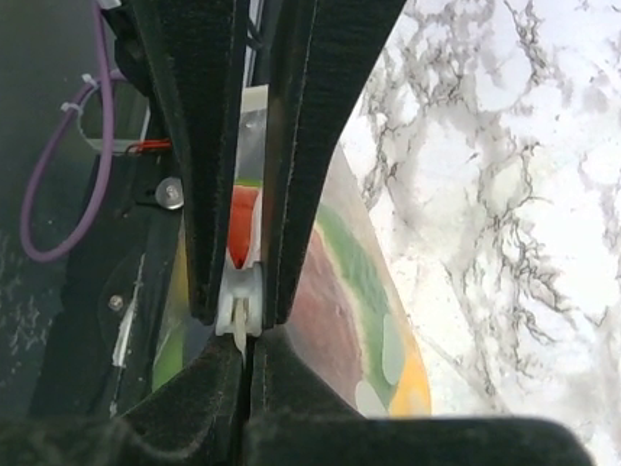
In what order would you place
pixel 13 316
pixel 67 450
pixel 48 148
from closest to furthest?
pixel 67 450 < pixel 13 316 < pixel 48 148

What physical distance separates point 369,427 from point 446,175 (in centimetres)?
46.0

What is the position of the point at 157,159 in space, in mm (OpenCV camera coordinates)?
(-134, -64, 489)

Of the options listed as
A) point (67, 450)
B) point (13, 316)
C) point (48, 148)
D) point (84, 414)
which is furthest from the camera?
point (48, 148)

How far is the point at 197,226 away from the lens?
102 millimetres

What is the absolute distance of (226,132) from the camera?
0.303 ft

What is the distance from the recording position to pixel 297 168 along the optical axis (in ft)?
0.321

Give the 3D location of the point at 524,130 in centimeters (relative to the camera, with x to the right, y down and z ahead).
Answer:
(18.2, -8.7, 49.3)

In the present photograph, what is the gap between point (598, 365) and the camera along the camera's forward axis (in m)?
0.405

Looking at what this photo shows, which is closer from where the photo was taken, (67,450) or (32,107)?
(67,450)

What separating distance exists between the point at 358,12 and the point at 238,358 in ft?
0.214

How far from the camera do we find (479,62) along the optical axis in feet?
1.728

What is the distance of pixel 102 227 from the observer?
46.2 centimetres

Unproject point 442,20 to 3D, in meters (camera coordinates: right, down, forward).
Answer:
(0.125, -0.202, 0.551)

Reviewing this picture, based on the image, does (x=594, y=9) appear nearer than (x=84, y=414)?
No

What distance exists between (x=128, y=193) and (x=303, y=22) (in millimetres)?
420

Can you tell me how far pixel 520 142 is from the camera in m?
0.488

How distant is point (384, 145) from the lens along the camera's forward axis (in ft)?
1.612

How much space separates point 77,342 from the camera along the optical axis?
0.420 metres

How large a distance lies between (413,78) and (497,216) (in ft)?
0.497

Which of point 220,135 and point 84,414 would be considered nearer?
point 220,135

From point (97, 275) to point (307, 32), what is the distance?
15.80 inches

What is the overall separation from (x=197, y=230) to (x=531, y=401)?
14.17 inches
